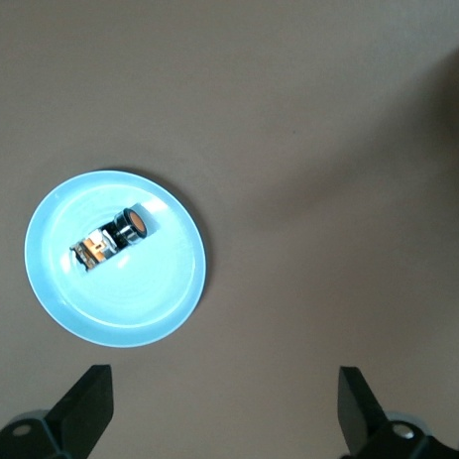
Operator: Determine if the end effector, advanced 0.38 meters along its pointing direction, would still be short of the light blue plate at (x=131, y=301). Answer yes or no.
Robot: no
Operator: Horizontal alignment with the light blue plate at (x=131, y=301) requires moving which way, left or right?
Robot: left
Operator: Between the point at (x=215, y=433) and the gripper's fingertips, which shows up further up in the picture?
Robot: the gripper's fingertips
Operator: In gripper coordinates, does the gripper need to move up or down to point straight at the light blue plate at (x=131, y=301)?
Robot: down
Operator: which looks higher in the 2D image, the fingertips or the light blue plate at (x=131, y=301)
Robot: the light blue plate at (x=131, y=301)
